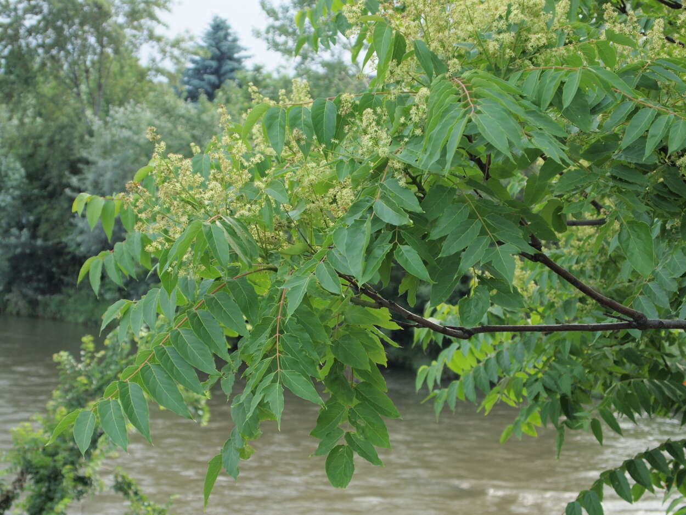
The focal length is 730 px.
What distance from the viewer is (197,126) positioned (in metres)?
25.6

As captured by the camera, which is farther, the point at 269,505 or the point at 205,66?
the point at 205,66

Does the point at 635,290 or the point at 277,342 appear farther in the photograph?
the point at 635,290

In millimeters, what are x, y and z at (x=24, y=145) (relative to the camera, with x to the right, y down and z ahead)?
(-12699, -4473, 29016)

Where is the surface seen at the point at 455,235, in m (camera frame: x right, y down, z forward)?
(0.25, -0.05, 1.59)

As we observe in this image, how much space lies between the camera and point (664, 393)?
123 inches

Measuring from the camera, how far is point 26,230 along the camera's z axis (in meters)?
27.8

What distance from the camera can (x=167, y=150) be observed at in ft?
85.0

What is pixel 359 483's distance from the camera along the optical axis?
9648 millimetres

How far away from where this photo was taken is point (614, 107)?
174 cm

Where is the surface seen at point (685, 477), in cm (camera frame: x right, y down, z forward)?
(158, 102, 336)

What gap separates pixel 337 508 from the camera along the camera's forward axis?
8656 millimetres

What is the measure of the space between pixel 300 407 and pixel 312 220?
13519 mm

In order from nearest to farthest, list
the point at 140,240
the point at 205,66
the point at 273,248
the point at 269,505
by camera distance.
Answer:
1. the point at 273,248
2. the point at 140,240
3. the point at 269,505
4. the point at 205,66

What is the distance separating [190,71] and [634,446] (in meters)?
33.2

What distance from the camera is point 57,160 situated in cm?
2867

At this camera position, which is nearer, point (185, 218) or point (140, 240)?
point (185, 218)

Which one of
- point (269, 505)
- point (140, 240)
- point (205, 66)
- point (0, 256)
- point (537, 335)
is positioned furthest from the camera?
point (205, 66)

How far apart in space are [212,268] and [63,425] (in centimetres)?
52

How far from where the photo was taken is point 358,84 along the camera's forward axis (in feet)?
76.3

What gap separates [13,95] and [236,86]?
10778mm

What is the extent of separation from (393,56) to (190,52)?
120ft

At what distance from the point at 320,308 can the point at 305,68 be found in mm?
25652
